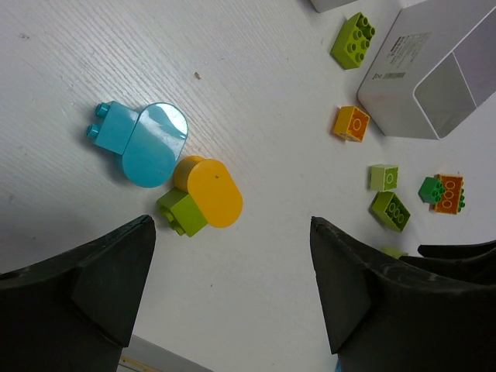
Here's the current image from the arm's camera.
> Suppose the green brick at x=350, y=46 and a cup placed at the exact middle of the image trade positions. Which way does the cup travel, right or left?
right
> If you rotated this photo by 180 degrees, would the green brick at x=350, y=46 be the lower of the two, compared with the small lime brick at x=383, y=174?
yes
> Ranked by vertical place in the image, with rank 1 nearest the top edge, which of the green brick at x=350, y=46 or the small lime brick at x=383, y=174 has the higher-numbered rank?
the small lime brick
